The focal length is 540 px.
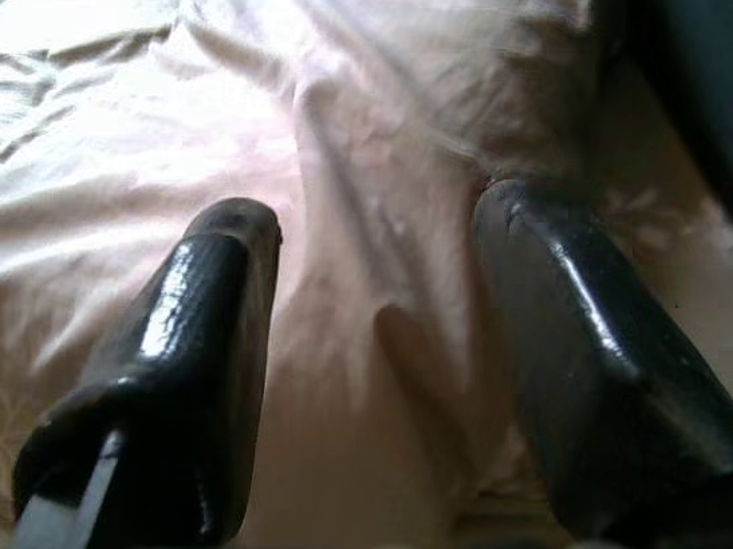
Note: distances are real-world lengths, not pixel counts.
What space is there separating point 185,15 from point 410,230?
35.5cm

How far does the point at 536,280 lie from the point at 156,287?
4.8cm

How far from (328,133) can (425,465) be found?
0.155 metres

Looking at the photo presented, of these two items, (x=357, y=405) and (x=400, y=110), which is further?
(x=400, y=110)

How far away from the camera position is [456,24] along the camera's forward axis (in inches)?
13.45

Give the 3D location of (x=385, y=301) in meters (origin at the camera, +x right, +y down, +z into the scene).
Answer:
(0.006, 0.010, 0.190)

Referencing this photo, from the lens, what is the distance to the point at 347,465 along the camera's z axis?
185 mm

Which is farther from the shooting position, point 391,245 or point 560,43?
point 560,43

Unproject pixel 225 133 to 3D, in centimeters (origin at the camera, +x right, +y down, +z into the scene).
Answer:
(-8.2, -8.2, 31.6)

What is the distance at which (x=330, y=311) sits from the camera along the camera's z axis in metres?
0.190

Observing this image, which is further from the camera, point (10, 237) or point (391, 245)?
point (10, 237)

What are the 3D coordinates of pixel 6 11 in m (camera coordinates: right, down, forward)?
(-0.527, -0.385, 0.799)

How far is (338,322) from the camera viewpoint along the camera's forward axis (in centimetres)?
18.7

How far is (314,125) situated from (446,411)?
147 millimetres

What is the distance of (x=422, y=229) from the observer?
22.6 centimetres

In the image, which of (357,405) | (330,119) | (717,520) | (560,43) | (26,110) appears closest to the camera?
(717,520)

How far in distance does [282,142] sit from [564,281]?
24.2 centimetres

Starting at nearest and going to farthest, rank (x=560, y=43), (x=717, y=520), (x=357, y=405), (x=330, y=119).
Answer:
(x=717, y=520) → (x=357, y=405) → (x=330, y=119) → (x=560, y=43)

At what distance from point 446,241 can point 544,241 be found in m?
0.154

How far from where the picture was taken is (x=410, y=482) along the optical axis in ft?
0.616

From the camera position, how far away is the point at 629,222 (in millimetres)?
383

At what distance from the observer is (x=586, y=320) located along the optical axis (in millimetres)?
60

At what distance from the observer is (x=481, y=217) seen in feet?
0.325
